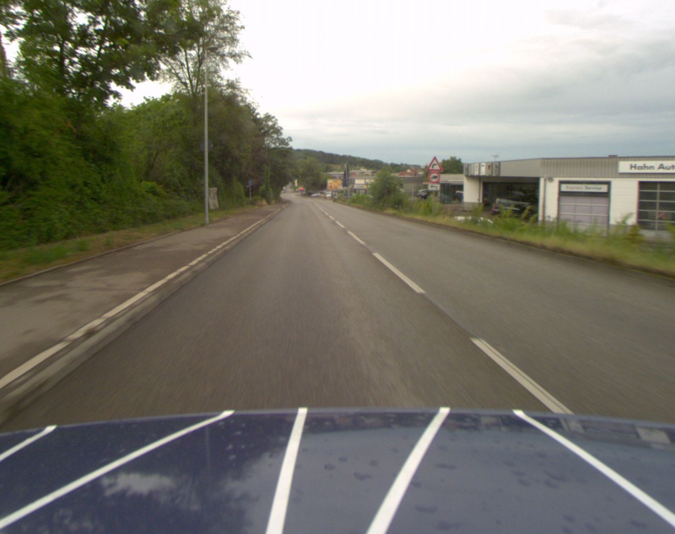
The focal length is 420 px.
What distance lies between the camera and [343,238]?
1476cm

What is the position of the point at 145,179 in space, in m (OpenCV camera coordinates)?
(-8.80, -3.94, 18.05)

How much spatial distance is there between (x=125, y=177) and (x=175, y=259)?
6263mm

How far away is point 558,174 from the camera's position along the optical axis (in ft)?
101

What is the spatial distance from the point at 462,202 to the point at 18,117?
2300 inches

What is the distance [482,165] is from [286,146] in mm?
34255

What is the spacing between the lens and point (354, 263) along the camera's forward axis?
32.2 ft

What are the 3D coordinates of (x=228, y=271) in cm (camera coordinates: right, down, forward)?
(-242, 8, 911)

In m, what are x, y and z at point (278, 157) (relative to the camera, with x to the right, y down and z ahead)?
(-9.90, -17.91, 66.08)

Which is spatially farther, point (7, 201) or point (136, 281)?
point (7, 201)

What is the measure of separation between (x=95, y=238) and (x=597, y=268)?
1287 cm

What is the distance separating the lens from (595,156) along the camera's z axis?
97.2 feet

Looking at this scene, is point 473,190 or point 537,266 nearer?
point 537,266

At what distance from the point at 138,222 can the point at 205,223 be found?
11.6 feet

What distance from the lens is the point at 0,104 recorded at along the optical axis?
7504 mm

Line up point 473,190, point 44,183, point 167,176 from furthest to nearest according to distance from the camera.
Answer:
1. point 473,190
2. point 167,176
3. point 44,183

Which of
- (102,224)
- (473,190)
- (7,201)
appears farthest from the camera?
(473,190)

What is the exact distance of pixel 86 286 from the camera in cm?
691

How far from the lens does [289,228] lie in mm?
19285

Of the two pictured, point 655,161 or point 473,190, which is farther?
point 473,190

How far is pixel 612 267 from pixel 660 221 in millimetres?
26363

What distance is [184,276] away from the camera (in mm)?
8060

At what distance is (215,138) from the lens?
24.4m
